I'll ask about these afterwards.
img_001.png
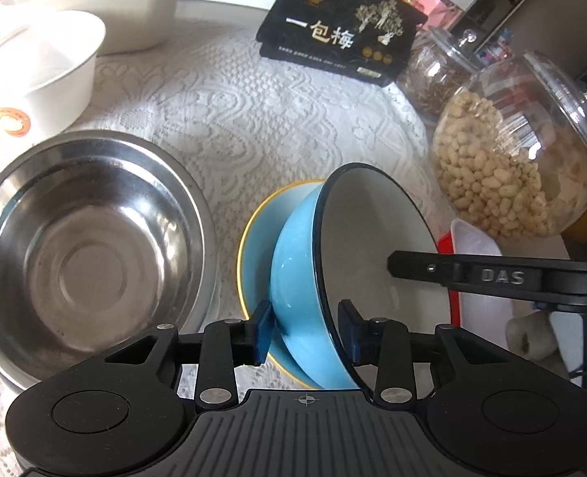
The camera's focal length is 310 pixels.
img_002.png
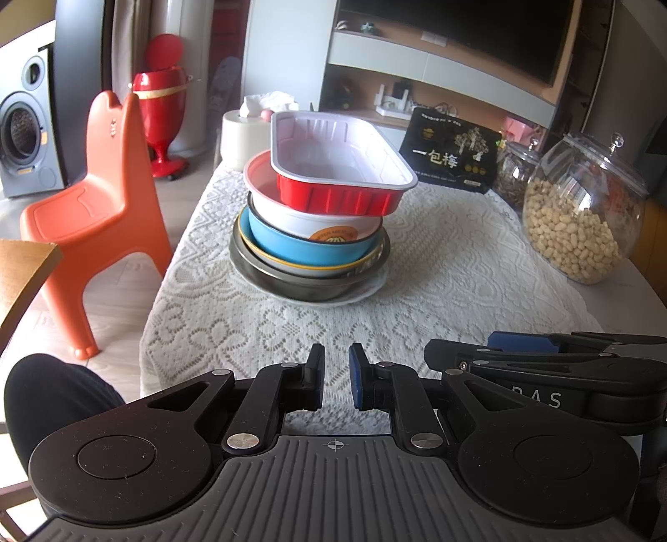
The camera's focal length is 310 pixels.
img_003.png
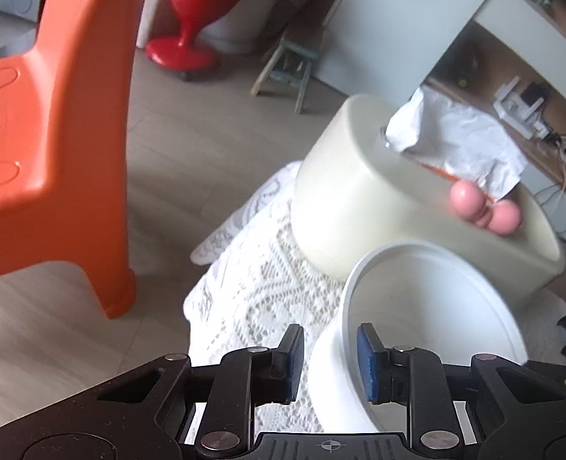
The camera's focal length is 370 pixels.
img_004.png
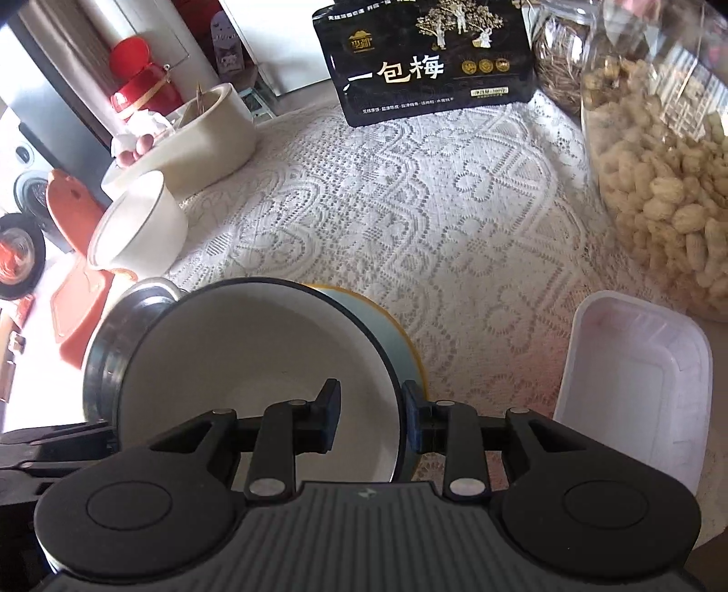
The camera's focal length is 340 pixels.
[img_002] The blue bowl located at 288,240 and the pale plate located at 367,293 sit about 10 centimetres from each other.
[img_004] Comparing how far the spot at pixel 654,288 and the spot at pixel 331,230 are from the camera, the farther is the spot at pixel 331,230.
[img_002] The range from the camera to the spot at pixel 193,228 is 41 centimetres.
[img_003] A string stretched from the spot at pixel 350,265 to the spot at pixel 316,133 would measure 96 centimetres.
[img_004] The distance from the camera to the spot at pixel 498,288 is 24 centimetres.
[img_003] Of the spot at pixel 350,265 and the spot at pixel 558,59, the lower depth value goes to the spot at pixel 350,265.
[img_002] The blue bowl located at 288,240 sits 27 centimetres from the camera.
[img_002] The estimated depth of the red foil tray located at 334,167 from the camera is 32 centimetres.
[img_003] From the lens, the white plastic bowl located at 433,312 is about 21 centimetres away.
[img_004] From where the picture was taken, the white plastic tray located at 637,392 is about 17 centimetres away.
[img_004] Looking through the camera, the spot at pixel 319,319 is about 15 centimetres away.
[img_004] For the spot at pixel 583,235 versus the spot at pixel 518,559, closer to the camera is the spot at pixel 518,559.
